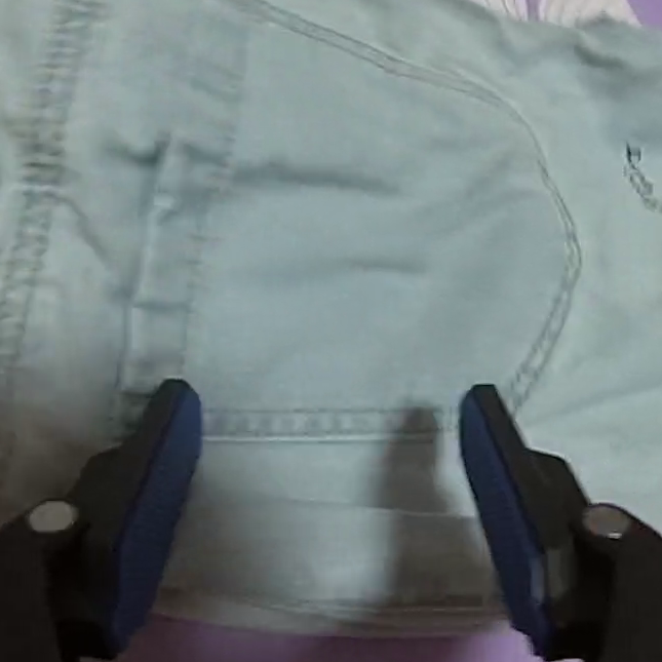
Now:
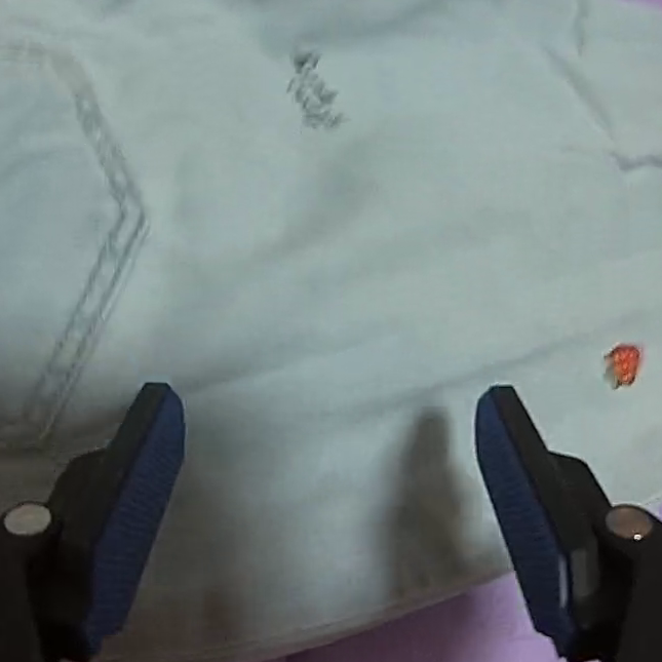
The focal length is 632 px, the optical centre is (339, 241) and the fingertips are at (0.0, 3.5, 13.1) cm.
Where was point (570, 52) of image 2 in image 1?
out of view
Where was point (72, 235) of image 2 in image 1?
[543, 265]
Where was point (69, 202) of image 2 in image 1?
[540, 237]
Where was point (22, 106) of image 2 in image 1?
[500, 145]
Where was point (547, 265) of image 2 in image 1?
out of view
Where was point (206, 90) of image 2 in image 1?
[594, 164]
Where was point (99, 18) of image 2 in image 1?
[508, 78]
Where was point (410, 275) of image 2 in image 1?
out of view
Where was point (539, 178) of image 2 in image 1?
out of view
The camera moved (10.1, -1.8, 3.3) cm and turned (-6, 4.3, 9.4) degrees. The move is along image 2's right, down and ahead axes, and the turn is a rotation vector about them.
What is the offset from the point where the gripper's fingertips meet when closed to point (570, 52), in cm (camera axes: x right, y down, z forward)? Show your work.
In image 1: out of view, so can't triangulate
Depth by eye ≈ 22.7 cm
Right of the camera ≈ 9.0 cm
Down from the camera ≈ -7.3 cm
Offset = (right, down, depth) − fingertips = (9.0, -7.3, 22.7) − (0.0, 3.5, 13.1) = (9.0, -10.8, 9.6) cm
Would the fingertips close on that exact spot? no
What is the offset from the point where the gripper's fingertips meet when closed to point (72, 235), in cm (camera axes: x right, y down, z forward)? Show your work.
In image 1: (543, 265)
Lens distortion: large, but it mostly cancels out here
Without the rotation = (543, 265) rotated by (6, -4.3, -9.4) degrees = (488, 170)
Shift in x = 488 − 72 = 416 px
Pixels from centre = 488 − 339 = 149 px
Depth = (focal length × move right − pixels from centre × move ahead) / shift = (632 × 10.1 − 149 × 3.3) / 416 = (6383.2 − 491.7) / 416 = 5891.5 / 416 = 14.2 cm
Right of the camera ≈ -6.4 cm
Down from the camera ≈ -0.1 cm
Offset = (right, down, depth) − fingertips = (-6.4, -0.1, 14.2) − (0.0, 3.5, 13.1) = (-6.4, -3.6, 1.1) cm
Would the fingertips close on that exact spot? no
